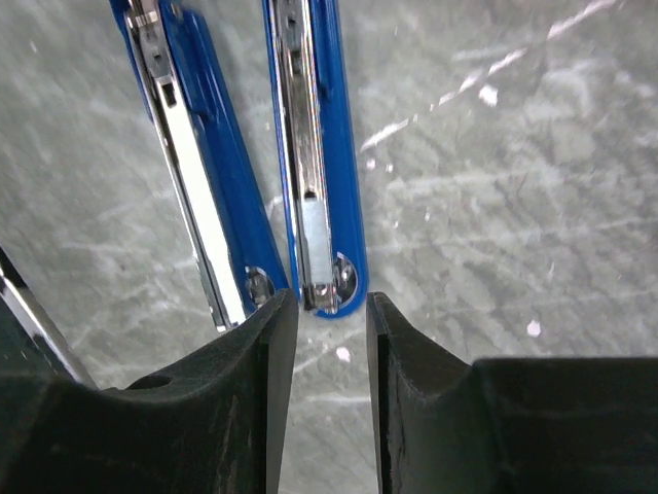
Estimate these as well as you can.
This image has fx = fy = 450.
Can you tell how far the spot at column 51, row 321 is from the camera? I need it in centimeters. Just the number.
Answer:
25.1
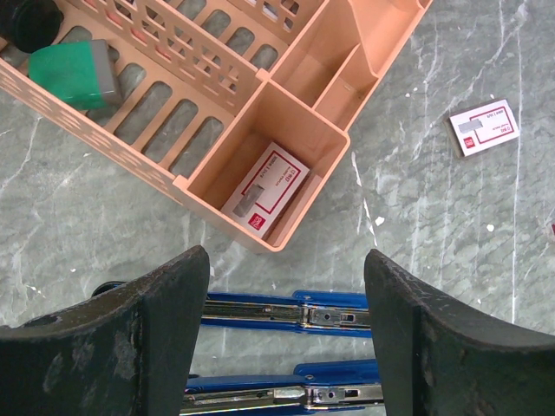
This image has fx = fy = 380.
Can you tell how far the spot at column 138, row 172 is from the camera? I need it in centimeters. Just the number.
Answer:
26.8
